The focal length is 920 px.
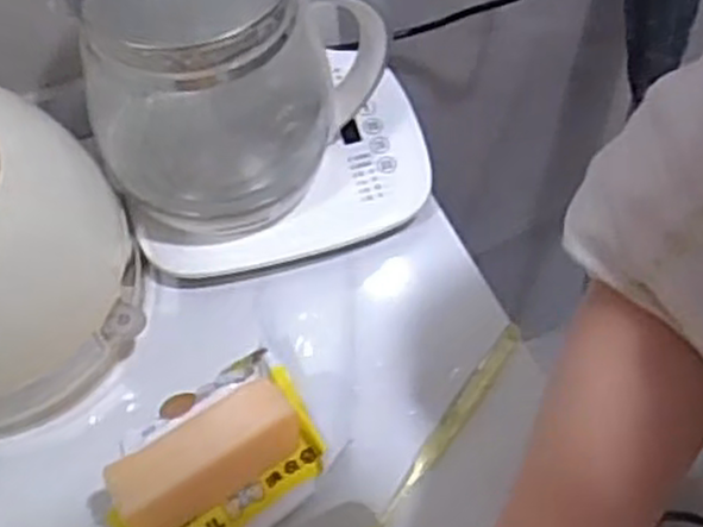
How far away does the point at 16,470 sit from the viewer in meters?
0.58

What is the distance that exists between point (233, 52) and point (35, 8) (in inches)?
8.21

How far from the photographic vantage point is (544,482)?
0.38 m

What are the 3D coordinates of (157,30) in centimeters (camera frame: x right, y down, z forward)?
(-11.7, -14.2, 55.9)

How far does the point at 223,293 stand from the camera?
634mm

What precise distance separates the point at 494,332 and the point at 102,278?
0.26 meters

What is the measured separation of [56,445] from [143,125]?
204mm

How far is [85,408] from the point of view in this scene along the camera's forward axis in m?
0.59

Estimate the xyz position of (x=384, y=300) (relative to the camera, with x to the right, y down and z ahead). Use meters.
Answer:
(0.024, 0.024, 0.635)

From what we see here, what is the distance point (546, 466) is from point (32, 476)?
1.104 ft

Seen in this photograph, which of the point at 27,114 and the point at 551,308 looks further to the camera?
the point at 551,308

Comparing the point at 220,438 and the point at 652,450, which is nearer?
the point at 652,450

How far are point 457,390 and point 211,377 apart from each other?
0.16 meters

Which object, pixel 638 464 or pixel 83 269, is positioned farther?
pixel 83 269

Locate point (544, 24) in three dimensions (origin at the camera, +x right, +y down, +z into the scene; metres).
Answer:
(0.187, -0.231, 0.869)

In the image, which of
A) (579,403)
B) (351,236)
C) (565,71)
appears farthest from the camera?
(565,71)

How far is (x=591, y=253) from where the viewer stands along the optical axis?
0.37 m

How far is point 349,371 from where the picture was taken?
60.1cm

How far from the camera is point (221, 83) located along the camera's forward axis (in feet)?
1.62

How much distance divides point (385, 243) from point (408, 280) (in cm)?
3.0

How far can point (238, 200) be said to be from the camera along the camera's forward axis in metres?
0.59

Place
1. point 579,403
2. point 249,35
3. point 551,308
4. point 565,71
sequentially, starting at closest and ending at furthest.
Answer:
point 579,403, point 249,35, point 565,71, point 551,308

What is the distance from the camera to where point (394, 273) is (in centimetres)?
64.4
